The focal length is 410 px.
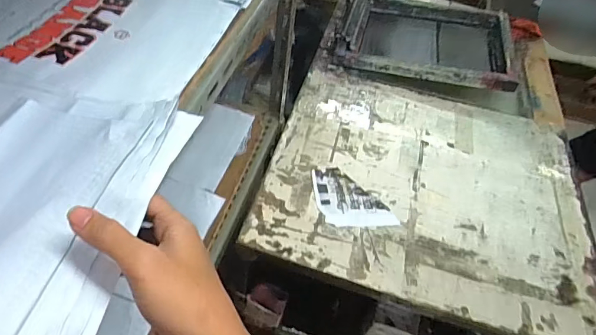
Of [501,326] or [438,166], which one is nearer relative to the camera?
[501,326]

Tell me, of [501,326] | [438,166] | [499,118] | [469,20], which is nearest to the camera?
[501,326]

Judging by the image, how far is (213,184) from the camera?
0.855 m

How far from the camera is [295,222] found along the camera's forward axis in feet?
2.894

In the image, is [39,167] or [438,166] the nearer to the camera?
[39,167]

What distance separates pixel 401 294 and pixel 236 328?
2.065 feet

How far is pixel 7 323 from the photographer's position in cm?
24.8

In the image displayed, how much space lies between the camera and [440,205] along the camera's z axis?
0.975 m

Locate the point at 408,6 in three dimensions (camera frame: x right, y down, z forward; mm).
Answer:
(400, -592, 1527)

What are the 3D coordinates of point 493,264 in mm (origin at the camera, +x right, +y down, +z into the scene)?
(394, 195, 893)

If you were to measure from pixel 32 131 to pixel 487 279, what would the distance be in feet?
2.751

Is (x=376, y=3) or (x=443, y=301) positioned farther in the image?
(x=376, y=3)

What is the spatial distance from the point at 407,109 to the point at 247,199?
1.853ft

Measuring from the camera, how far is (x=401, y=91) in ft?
4.066

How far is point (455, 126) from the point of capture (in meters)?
1.180

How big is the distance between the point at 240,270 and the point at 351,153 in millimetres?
392

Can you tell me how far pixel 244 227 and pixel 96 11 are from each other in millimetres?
499

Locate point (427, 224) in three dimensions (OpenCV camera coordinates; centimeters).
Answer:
(27.5, 12.1, 93.2)

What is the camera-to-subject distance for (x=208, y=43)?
1.636ft

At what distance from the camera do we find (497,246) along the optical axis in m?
0.927

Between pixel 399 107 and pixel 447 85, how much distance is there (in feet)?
0.548

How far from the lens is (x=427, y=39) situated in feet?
4.609

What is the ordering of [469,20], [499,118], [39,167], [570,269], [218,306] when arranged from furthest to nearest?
[469,20]
[499,118]
[570,269]
[39,167]
[218,306]
